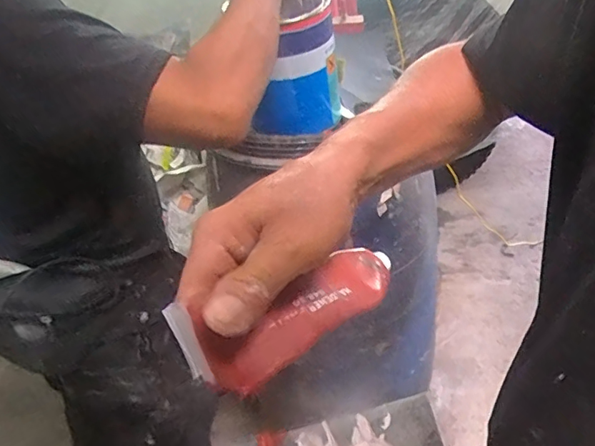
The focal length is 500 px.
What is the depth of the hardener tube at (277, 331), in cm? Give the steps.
Endpoints: (179, 347), (390, 280)
Physical size ≈ 13.2 cm
Size in the image = √((390 − 179)² + (347 − 280)²) = 221 px
Distance = focal length × physical size ÷ size in the image = 500 × 13.2 ÷ 221 = 29.9 cm
